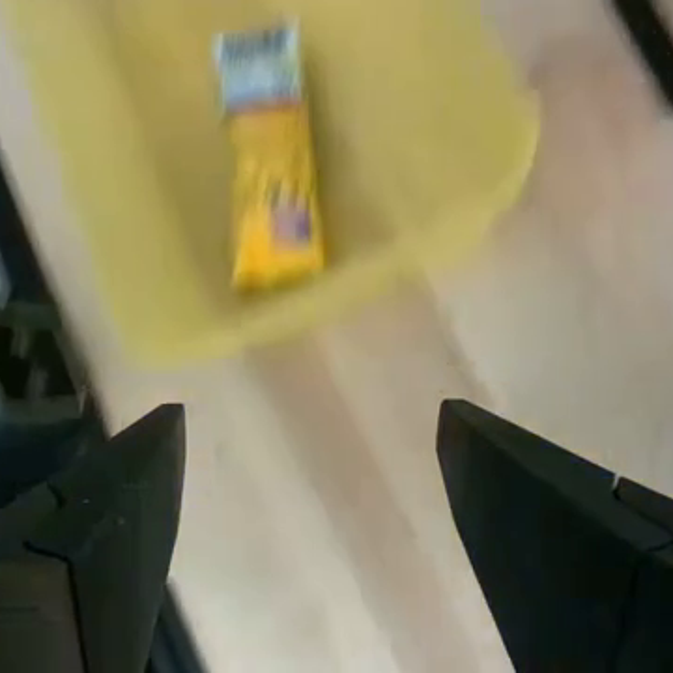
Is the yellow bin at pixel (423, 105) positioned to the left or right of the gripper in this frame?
Right.

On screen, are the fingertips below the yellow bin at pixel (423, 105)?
Yes.

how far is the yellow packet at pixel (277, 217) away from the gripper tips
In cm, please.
12.9 cm.

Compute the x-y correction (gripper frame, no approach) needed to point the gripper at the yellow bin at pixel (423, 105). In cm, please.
4.3 cm to the right / 5.7 cm up.

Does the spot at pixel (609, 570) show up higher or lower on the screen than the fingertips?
Lower.

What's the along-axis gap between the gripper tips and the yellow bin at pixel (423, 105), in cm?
13.4 cm.

